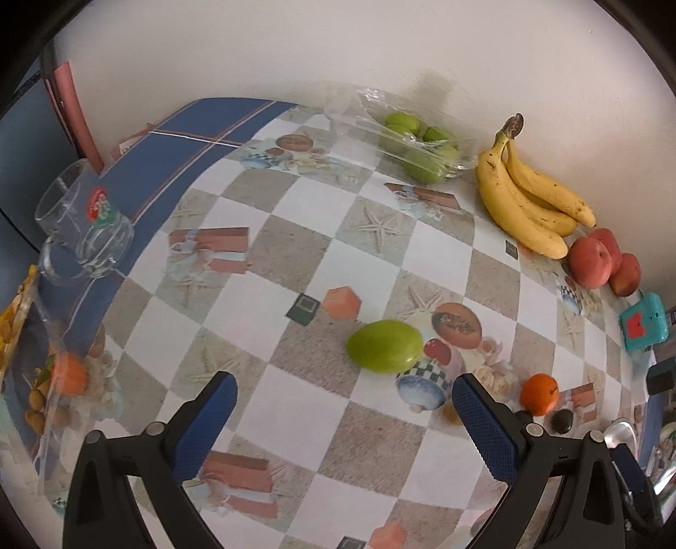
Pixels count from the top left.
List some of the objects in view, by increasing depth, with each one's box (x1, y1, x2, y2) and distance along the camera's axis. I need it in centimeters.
1. dark round fruit: [515, 410, 533, 425], 16.5 cm
2. orange fruit: [520, 373, 559, 416], 16.6 cm
3. green mango: [346, 319, 423, 374], 16.8 cm
4. yellow banana: [475, 128, 567, 259], 24.6 cm
5. green lime: [433, 143, 460, 167], 24.7 cm
6. clear plastic container: [324, 89, 481, 185], 24.8 cm
7. yellow banana: [508, 185, 577, 237], 25.1 cm
8. green lime: [378, 124, 413, 156], 25.3 cm
9. green lime: [401, 149, 448, 185], 26.0 cm
10. green lime: [422, 127, 455, 142], 28.7 cm
11. green lime: [384, 111, 420, 135], 29.5 cm

